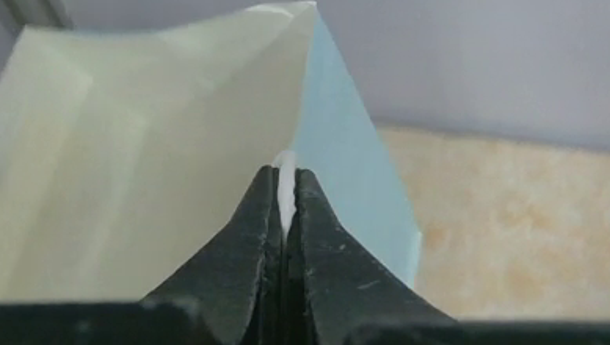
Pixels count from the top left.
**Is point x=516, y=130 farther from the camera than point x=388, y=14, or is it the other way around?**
point x=516, y=130

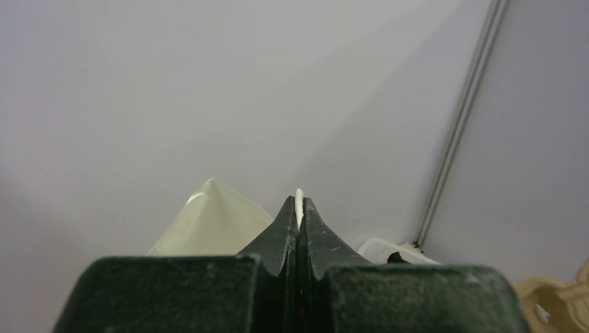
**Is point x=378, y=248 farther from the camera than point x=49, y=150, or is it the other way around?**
point x=378, y=248

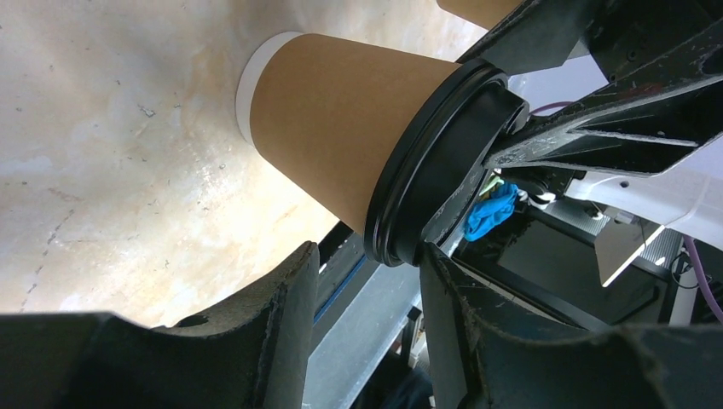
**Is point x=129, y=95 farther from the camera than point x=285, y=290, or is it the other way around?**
point x=129, y=95

